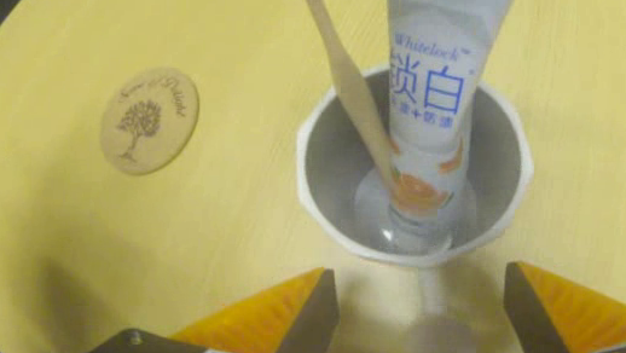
I need to know: is pixel <294, 331> nearer the camera than pixel <254, 97> is? True or false? True.
Estimate the camera's range to pixel <299, 328>. Report lengths in centimetres. About 11.9 centimeters.
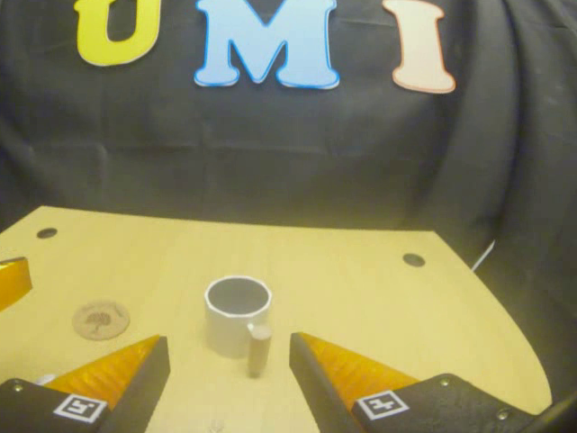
Estimate the camera's range to pixel <411, 189>. Report lengths in centimetres. About 75.2 centimeters.
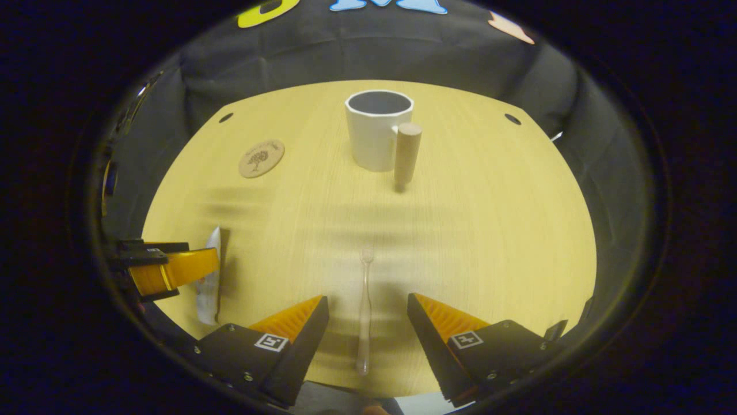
Estimate the camera's range to pixel <290, 229>. Report lengths in centimetres. About 22.3 centimeters.
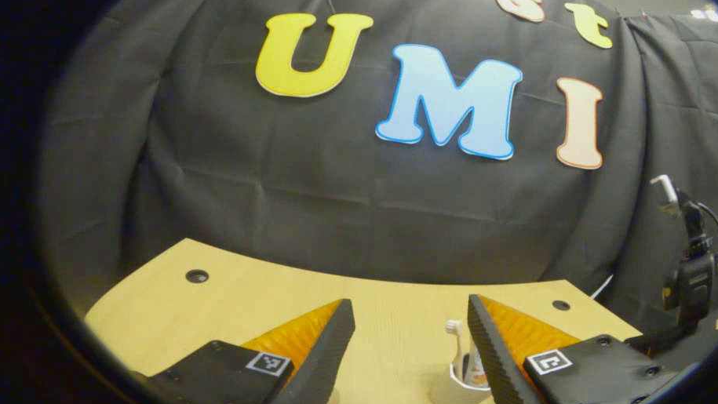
Estimate the camera's range to pixel <263, 277>. Report lengths in centimetres. About 57.9 centimeters.
